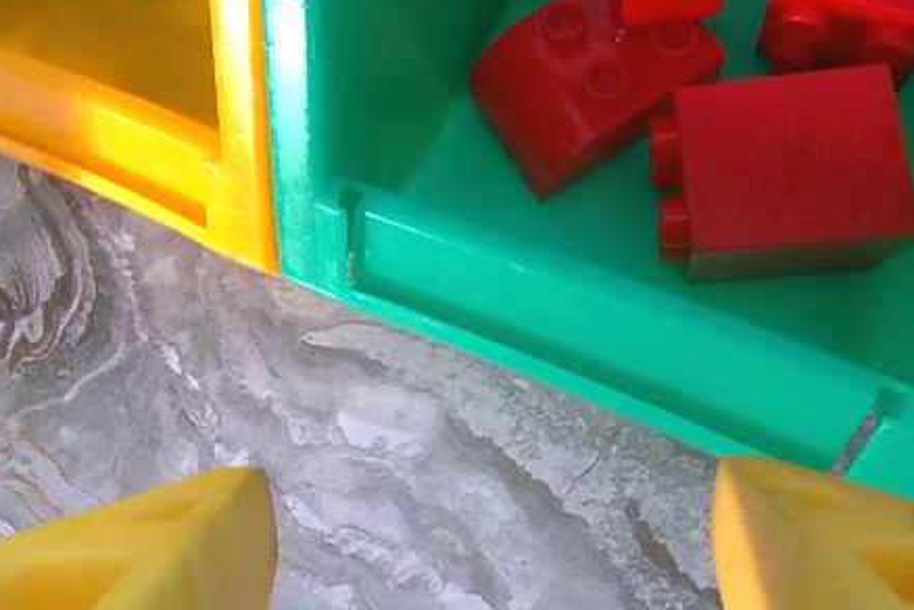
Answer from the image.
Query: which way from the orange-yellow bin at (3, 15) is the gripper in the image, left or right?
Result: right
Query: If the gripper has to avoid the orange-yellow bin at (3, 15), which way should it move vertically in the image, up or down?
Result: down
